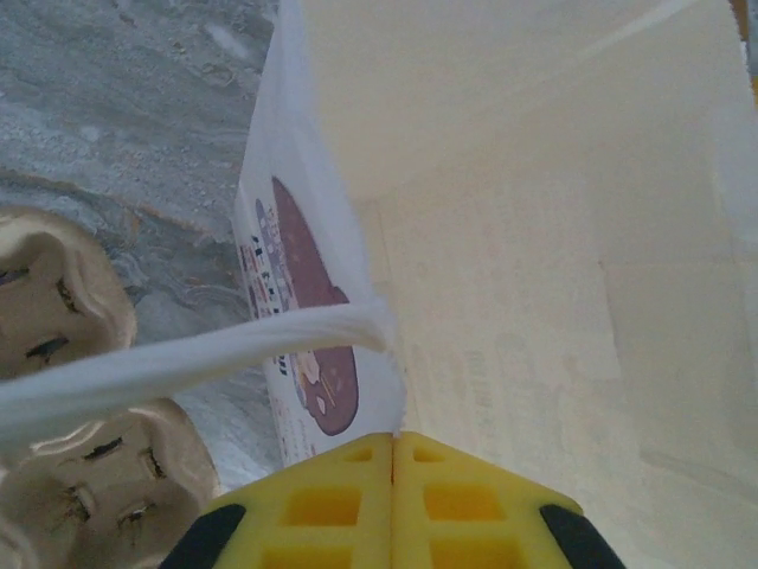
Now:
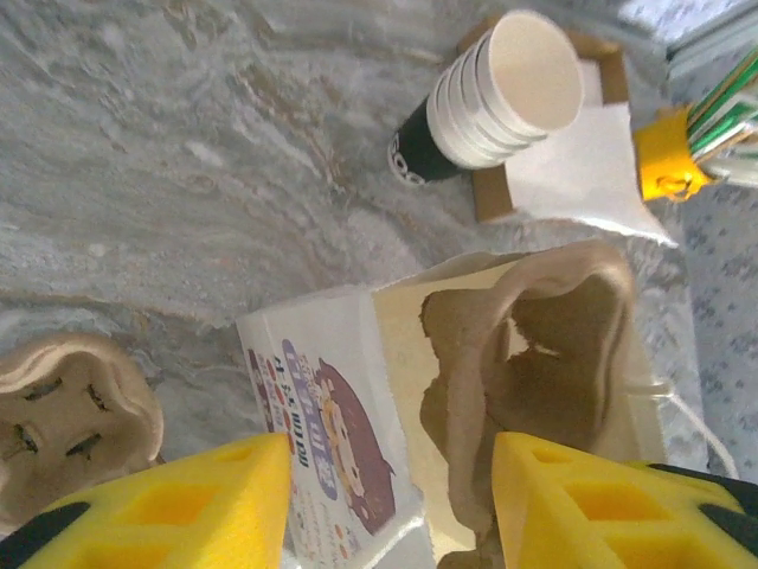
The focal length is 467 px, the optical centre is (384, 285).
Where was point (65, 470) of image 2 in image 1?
[20, 369]
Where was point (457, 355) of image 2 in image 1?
moved
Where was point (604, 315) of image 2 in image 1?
moved
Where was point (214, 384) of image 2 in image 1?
[208, 306]
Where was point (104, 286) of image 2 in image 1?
[95, 175]
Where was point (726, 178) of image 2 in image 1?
out of view
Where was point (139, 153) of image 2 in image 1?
[150, 29]
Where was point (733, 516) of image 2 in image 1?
on the gripper
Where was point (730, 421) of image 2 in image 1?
out of view
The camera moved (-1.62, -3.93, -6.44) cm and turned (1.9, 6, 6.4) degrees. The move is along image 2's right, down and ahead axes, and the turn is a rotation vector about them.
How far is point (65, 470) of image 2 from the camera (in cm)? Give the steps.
Match in image 1: (20, 369)
Lens distortion: small
Without the rotation = (20, 369) rotated by (-1.9, -6, -6.4) degrees = (-55, 441)
Disparity in x = -55 - 65 = -120 px
Pixels from centre = -55 - 384 = -439 px
Depth = (focal length * move right - pixels from centre * move ahead) / disparity = (467 * (-1.62) - (-439) * (-6.44)) / (-120) = (-756.54 - 2827.16) / (-120) = -3583.7 / (-120) = 29.9 cm
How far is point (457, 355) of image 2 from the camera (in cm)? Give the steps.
Match in image 1: it moved, so can't triangulate
Estimated depth ≈ 14.0 cm
